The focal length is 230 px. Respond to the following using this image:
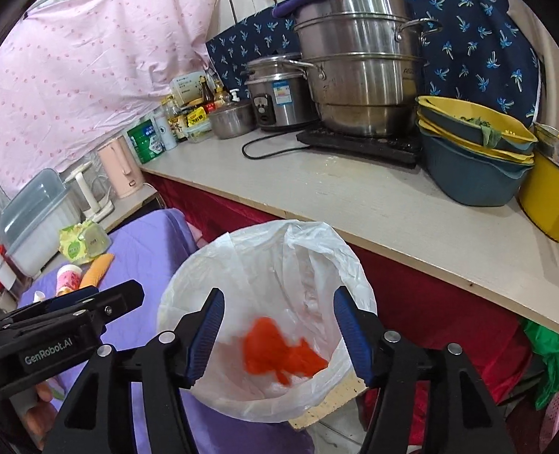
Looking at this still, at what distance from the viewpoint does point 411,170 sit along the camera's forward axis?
380mm

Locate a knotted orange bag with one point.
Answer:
(278,349)

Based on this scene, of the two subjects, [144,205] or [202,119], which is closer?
[144,205]

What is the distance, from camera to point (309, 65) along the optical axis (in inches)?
14.01

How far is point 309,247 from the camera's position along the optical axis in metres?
0.29

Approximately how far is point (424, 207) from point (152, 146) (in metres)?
1.03

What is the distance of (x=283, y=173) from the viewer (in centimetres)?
45.3

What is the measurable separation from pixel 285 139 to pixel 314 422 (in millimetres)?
704

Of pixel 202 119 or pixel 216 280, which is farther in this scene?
pixel 202 119

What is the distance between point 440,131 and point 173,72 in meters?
1.24

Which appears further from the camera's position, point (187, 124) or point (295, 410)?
point (187, 124)

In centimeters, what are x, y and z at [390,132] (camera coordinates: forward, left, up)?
(40.4, -23.0, 19.8)

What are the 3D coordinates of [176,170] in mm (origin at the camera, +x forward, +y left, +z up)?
(648, 321, 178)

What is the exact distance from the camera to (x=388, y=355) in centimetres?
6.7

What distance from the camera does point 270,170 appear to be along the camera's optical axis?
1.572 feet

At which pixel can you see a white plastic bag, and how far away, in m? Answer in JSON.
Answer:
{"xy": [190, 280], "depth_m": 0.306}

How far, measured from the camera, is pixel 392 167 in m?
0.40

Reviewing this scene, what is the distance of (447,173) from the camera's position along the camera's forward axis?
0.28m

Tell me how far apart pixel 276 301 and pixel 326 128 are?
0.40 metres
